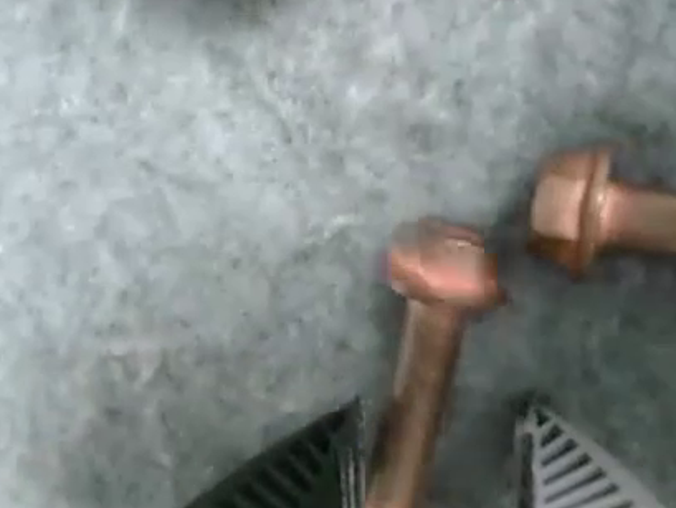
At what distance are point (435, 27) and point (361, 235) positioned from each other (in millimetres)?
35

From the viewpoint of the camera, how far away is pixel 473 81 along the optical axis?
4.61 inches

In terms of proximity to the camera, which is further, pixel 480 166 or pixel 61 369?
pixel 61 369

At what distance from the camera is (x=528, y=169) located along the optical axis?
0.12 meters

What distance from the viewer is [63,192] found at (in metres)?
0.14

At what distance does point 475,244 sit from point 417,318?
0.01 metres

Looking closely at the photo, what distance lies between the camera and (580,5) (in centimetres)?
11.1

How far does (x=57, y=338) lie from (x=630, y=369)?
4.05 inches

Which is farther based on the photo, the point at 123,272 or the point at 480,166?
the point at 123,272

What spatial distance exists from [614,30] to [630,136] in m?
0.02

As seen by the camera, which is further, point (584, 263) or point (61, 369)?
point (61, 369)

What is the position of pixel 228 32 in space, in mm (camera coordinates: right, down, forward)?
(-18, -37, 129)

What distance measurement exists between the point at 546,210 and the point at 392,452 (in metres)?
0.05

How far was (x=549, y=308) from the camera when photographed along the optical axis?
115 mm

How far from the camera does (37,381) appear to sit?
0.15 m

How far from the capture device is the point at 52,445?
14.6cm

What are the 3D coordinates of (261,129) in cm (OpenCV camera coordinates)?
(-1.3, -2.1, 12.9)

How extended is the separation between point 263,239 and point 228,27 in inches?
1.40

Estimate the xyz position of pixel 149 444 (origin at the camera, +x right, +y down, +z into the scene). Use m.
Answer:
(-0.035, 0.035, 0.139)

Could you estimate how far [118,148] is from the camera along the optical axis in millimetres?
137

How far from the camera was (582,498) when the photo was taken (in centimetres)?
9.2
